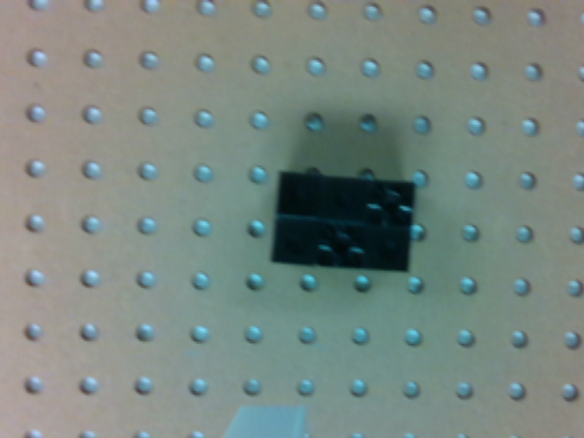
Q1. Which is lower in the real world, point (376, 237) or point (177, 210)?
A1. Point (177, 210).

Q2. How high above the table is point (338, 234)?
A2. Around 0.036 m.

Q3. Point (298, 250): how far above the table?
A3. Around 0.037 m.

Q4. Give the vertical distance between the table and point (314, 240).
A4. Around 0.037 m.

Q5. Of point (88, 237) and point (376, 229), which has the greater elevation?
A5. Point (376, 229).

